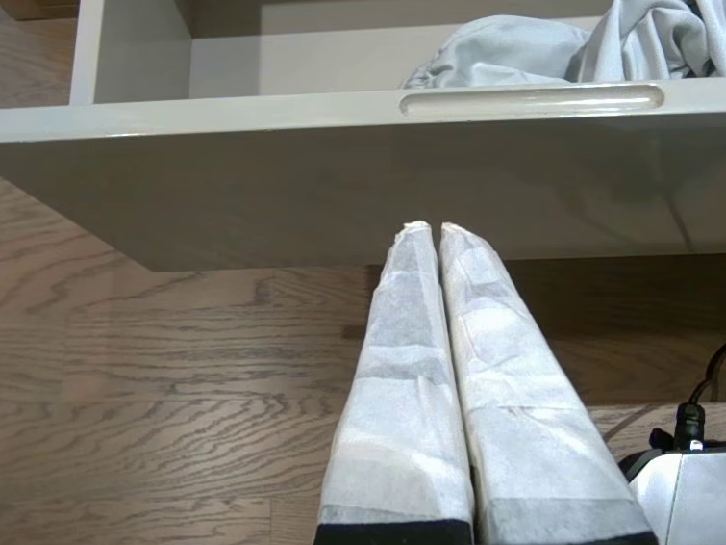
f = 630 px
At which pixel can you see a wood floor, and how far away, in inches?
(52, 359), 35.5 inches
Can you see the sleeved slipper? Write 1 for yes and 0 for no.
0
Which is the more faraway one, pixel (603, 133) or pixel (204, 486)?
Pixel (204, 486).
